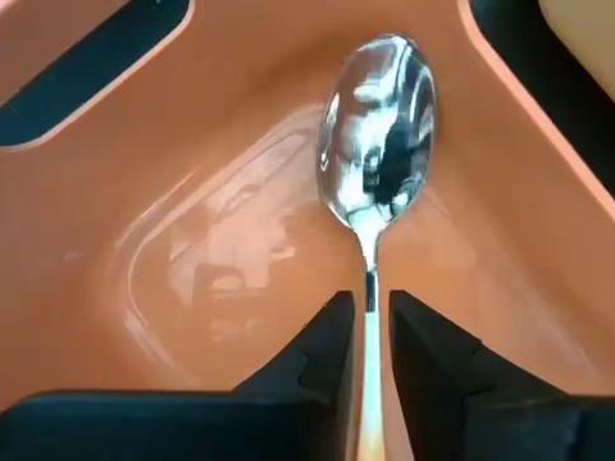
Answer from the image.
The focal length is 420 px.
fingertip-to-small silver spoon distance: 4 cm
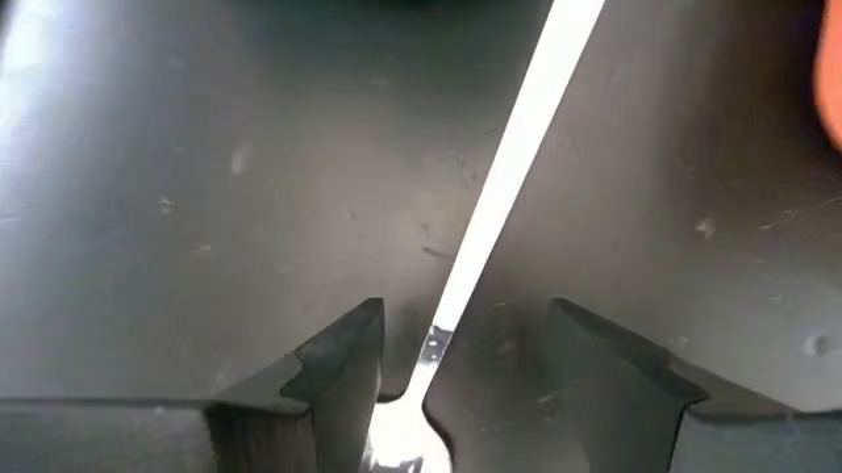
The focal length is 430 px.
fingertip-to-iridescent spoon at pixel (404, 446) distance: 5 cm
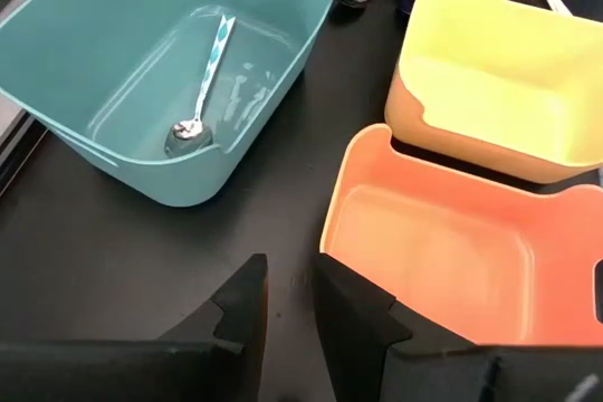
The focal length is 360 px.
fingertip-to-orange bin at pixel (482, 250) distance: 29 cm
